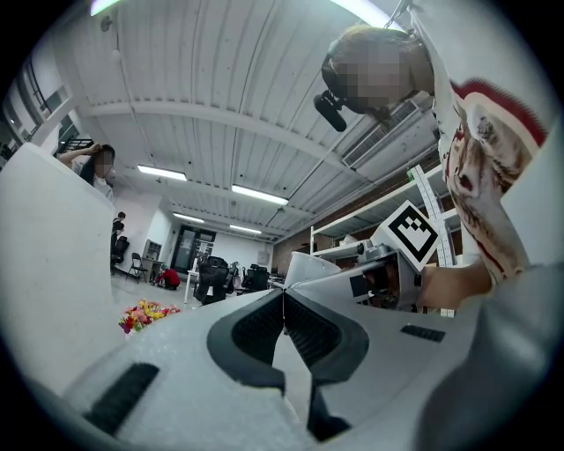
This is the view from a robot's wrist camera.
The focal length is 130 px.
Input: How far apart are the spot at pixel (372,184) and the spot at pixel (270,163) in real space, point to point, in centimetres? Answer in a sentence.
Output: The segment joining the spot at pixel (372,184) and the spot at pixel (270,163) has a length of 193.2 cm.
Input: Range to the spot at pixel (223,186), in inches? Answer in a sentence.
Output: The spot at pixel (223,186) appears at a camera distance of 127.6 in.
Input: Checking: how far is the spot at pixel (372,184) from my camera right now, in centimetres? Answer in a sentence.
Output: From where the picture was taken, the spot at pixel (372,184) is about 204.1 cm away.
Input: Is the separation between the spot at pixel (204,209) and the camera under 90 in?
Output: No.
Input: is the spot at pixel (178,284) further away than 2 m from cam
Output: Yes.
